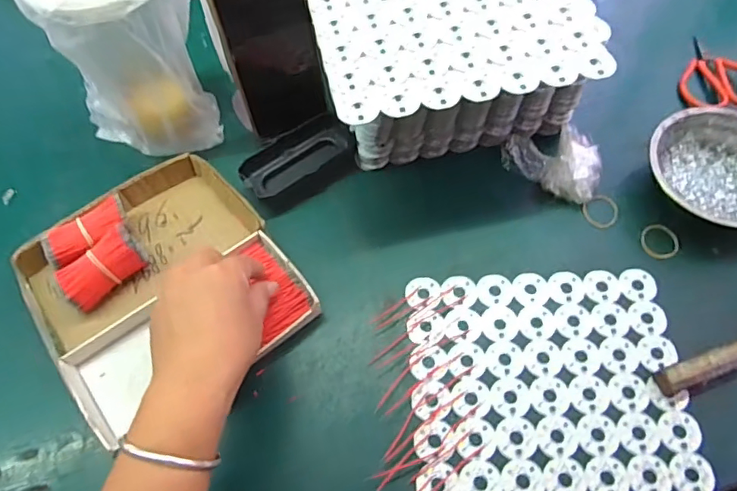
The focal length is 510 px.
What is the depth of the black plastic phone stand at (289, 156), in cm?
50.2
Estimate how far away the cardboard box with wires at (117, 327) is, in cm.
42.5
